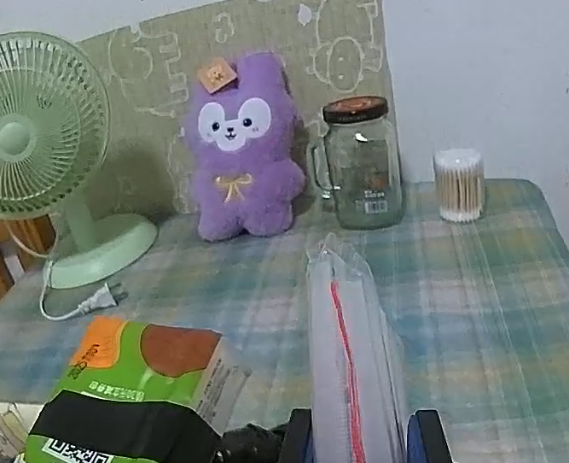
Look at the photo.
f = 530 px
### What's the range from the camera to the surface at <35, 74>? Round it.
Approximately 51 centimetres.

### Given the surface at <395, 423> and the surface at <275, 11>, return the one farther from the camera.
The surface at <275, 11>.

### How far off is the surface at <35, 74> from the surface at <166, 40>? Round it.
Approximately 20 centimetres.

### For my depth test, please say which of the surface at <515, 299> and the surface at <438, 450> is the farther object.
The surface at <515, 299>.

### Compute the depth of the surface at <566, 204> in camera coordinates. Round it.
Approximately 66 centimetres.

